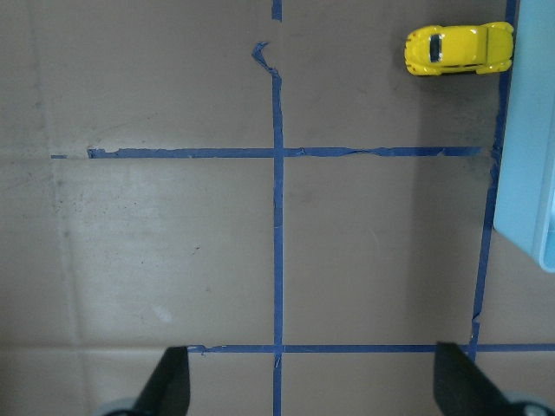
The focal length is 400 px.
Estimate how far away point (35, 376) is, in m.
0.506
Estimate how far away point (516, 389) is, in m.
0.506
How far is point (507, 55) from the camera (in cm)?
39.4
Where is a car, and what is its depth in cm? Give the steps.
Location: (436, 49)
Edge pixels: (404, 52), (512, 46)
Apparent size = sqrt((512 - 404)^2 + (52 - 46)^2) = 108 px
Actual size ≈ 10.6 cm
Depth = focal length * actual size / apparent size = 400 * 10.6 / 108 = 39.3 cm
